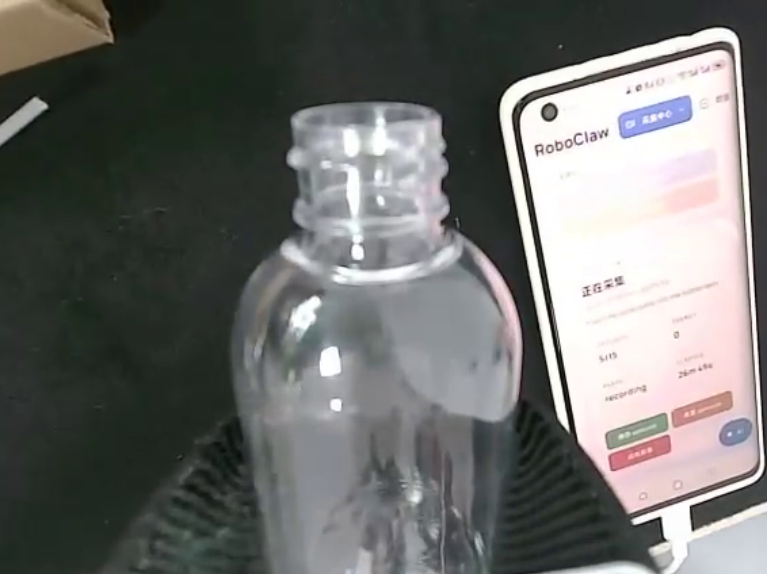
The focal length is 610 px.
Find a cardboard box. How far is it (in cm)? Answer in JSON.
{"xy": [37, 30], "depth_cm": 12.5}
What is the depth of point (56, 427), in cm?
18.8
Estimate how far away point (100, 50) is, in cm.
15.9
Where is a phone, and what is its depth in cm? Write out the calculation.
Location: (626, 142)
Endpoints: (535, 301), (751, 261)
Apparent size = √((751 − 535)² + (301 − 261)²) = 220 px
True size ≈ 7.3 cm
Distance from the camera = focal length × true size ÷ apparent size = 610 × 7.3 ÷ 220 = 20.2 cm
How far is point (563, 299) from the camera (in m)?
0.198
